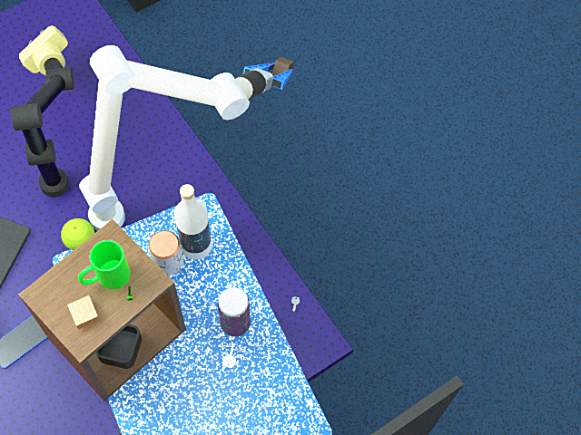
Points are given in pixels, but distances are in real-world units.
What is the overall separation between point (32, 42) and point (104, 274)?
0.81 m

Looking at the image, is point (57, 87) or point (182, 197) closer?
point (182, 197)

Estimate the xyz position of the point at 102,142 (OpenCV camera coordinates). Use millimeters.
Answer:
(-404, -161, 2019)

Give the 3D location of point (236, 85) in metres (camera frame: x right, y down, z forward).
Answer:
(-0.111, -0.271, 1.932)

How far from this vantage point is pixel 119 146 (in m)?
2.44

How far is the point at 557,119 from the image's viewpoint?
3581mm

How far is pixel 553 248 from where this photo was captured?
10.988 ft

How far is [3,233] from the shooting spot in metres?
2.32

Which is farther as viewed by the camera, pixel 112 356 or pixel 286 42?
pixel 286 42

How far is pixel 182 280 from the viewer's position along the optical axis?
7.496 ft

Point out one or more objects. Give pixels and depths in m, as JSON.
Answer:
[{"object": "cube", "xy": [282, 65], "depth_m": 2.177}, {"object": "tray", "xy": [122, 348], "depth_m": 2.190}]

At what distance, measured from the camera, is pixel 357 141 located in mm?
3521

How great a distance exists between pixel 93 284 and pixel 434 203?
68.88 inches

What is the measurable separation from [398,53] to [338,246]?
0.87 metres

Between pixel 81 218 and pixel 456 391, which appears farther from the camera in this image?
pixel 81 218

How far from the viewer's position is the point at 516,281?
329.3 cm

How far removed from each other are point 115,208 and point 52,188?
0.564 feet

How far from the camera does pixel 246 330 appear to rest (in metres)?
2.21
